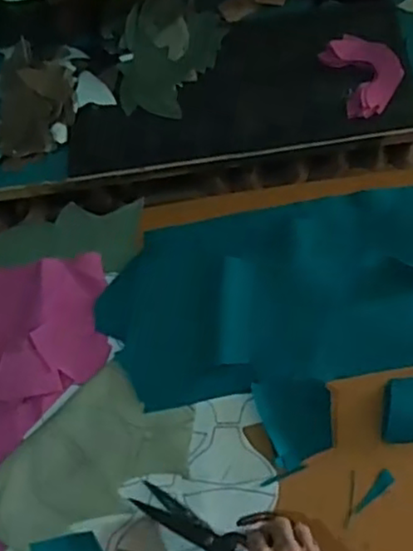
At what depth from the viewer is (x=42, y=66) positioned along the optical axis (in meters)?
0.98

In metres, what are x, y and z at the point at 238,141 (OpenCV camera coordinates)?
(0.051, -0.212, 1.028)

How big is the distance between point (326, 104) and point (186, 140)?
0.736 feet

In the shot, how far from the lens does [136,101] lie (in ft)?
3.32

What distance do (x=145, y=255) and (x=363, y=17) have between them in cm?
57.6

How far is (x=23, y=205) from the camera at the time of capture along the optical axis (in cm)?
117.1

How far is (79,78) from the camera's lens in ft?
3.35

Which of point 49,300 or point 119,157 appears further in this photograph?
point 119,157

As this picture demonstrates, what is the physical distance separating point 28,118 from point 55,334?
38.9 cm

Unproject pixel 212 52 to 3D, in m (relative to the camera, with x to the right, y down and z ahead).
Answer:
(0.009, -0.350, 1.018)

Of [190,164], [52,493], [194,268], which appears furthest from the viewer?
[190,164]

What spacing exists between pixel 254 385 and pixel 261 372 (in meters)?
0.01

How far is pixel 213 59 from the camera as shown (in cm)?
101.8

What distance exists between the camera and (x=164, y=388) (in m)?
0.73

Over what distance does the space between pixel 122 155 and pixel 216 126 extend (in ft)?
0.50

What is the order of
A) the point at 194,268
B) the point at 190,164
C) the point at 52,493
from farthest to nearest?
the point at 190,164 > the point at 194,268 > the point at 52,493

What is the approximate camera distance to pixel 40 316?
0.78 m

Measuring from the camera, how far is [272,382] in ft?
2.35

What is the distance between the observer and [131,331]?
76.6 cm

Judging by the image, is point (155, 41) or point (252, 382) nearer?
point (252, 382)

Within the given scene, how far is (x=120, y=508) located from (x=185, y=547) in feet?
0.26

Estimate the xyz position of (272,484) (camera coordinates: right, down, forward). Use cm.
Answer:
(6.8, 21.3, 67.9)
